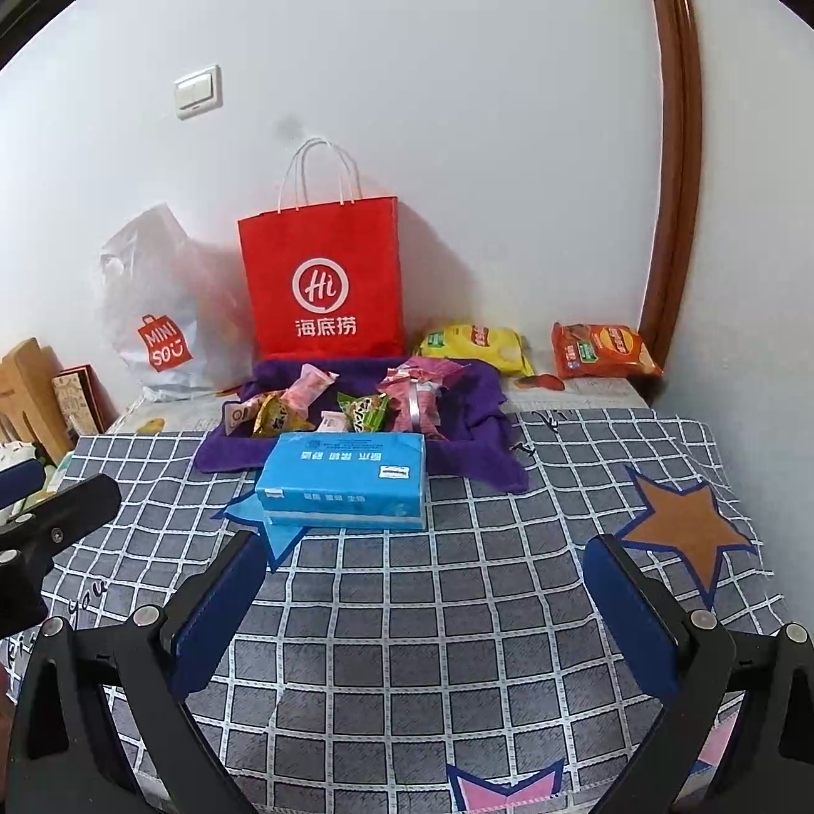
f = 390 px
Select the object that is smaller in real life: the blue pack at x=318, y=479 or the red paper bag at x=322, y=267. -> The blue pack.
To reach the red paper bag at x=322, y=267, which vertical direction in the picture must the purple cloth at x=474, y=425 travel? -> Up.
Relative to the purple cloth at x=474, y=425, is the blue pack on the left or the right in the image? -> Left.
